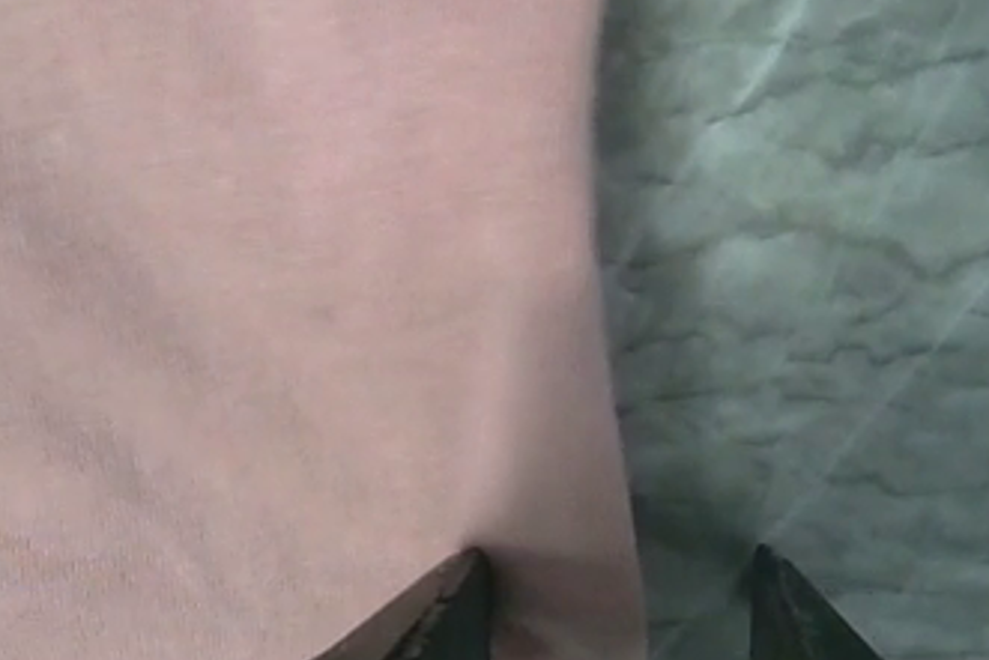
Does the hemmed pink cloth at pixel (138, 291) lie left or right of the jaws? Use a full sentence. The side of the gripper that the hemmed pink cloth at pixel (138, 291) is on is the left.
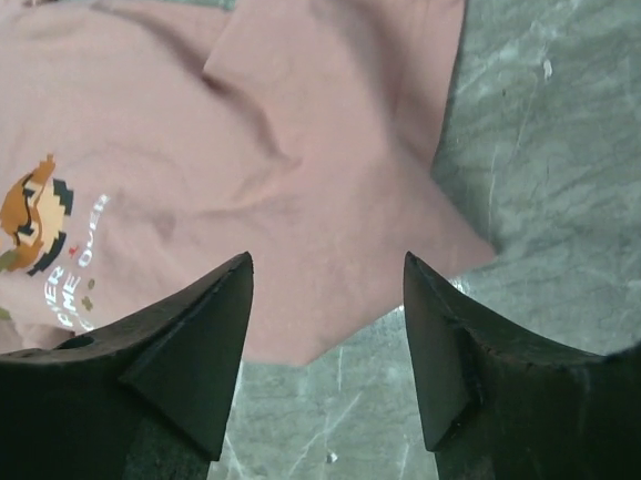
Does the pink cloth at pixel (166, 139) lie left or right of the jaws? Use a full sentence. The side of the gripper that the pink cloth at pixel (166, 139) is on is the left.
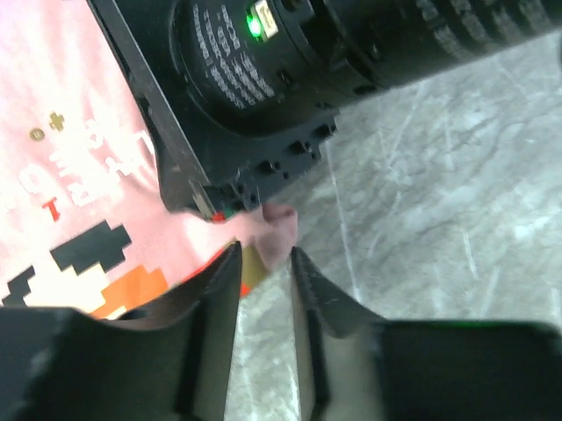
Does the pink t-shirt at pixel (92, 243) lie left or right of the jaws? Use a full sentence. The side of the gripper that the pink t-shirt at pixel (92, 243) is on is the left.
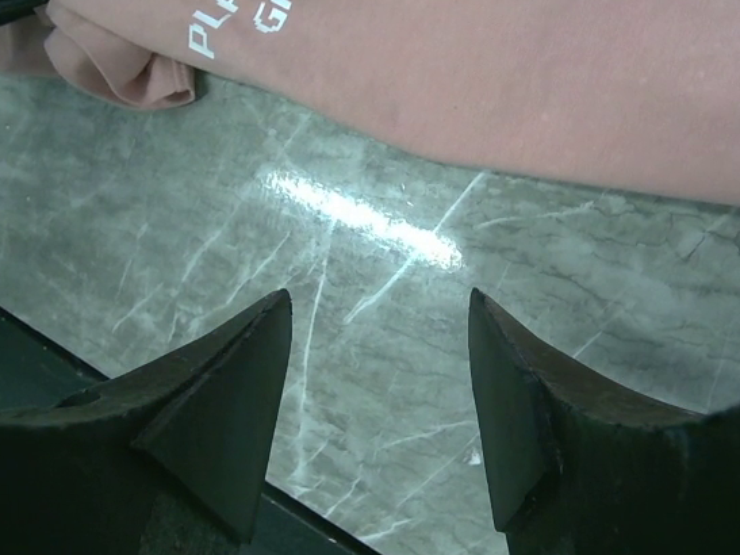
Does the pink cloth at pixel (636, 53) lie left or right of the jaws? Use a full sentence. The side of the gripper that the pink cloth at pixel (636, 53) is on is the right.
